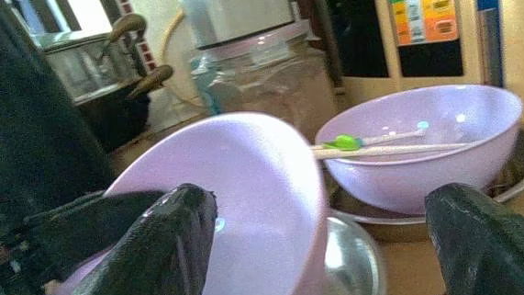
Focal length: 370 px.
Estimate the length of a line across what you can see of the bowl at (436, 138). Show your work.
True size ≈ 13.1 cm
Edges: (337, 181), (522, 103)
Size in the image = √((522 − 337)² + (181 − 103)²) = 201 px
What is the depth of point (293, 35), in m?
0.381
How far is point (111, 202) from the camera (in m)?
0.204
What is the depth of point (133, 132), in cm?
57.1
